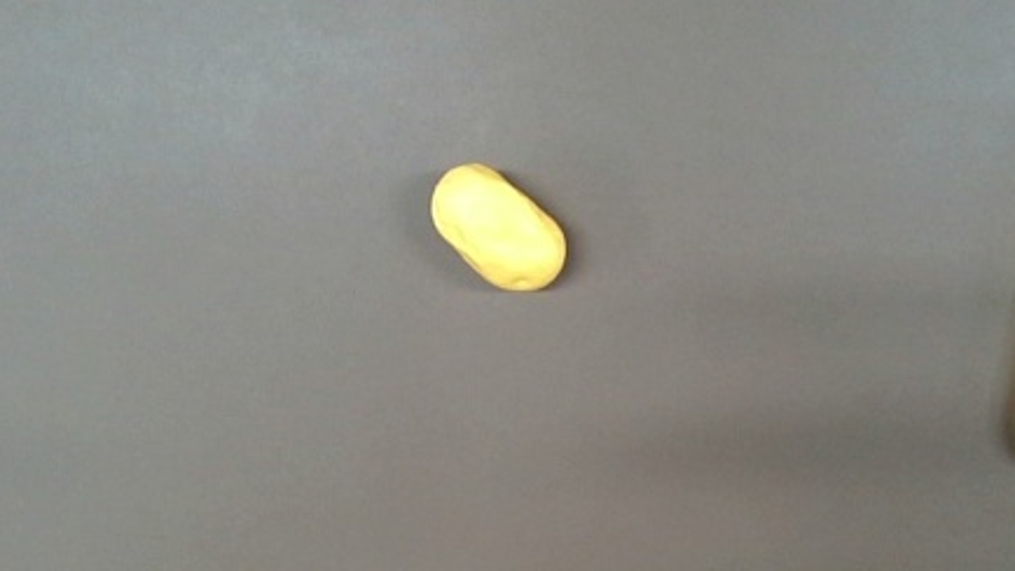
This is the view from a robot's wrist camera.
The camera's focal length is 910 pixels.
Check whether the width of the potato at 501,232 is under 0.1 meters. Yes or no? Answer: Yes
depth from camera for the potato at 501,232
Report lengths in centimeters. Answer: I'd say 53.9 centimeters.
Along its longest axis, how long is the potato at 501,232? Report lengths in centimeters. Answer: Roughly 8.9 centimeters at its longest.
